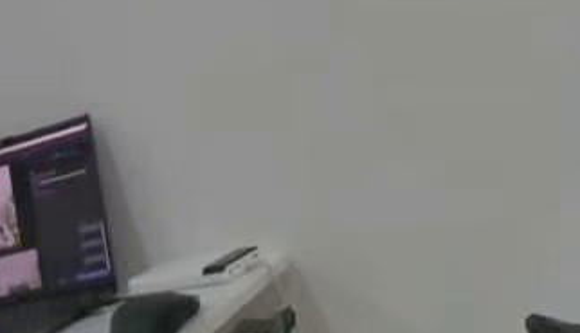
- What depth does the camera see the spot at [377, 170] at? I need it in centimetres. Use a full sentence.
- From the lens, the spot at [377, 170] is about 74.8 centimetres away.
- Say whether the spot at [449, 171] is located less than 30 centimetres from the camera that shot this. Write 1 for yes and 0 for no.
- 0
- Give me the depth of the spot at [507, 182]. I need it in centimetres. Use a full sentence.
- Seen from the camera, the spot at [507, 182] lies at a depth of 68.5 centimetres.
